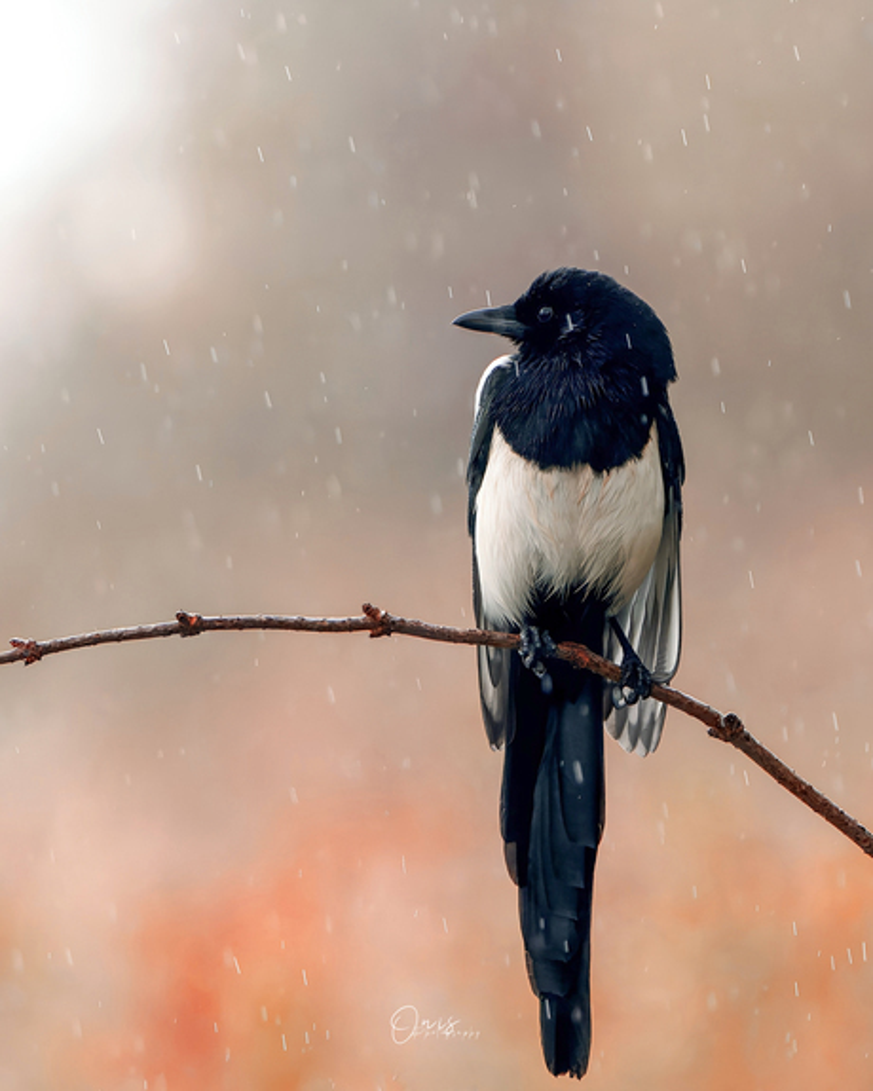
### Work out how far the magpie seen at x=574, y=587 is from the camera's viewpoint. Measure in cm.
Approx. 77.4 cm

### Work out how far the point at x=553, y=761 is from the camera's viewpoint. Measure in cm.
Approx. 75.1 cm

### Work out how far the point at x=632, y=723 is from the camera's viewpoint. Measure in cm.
Approx. 79.4 cm

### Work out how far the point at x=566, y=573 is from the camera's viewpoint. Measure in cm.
Approx. 76.4 cm

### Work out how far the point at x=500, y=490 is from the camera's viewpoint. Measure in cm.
Approx. 75.4 cm

